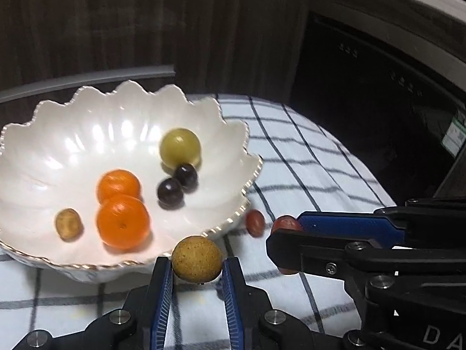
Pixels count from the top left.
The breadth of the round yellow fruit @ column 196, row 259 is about 2.3 cm.
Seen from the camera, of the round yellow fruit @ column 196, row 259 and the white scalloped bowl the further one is the white scalloped bowl.
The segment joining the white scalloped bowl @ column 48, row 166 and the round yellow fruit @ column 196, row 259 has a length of 26.0 cm.
